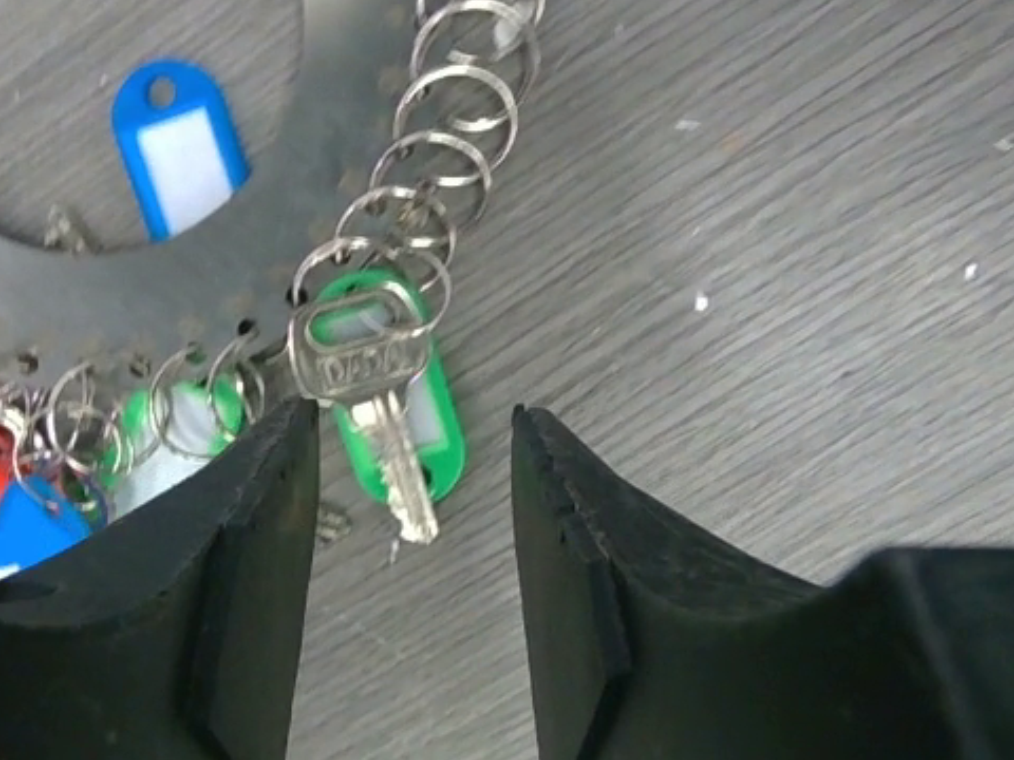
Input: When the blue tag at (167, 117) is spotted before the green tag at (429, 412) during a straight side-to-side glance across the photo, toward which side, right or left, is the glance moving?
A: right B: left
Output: A
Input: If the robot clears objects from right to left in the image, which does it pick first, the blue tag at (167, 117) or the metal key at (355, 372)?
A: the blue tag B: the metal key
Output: B
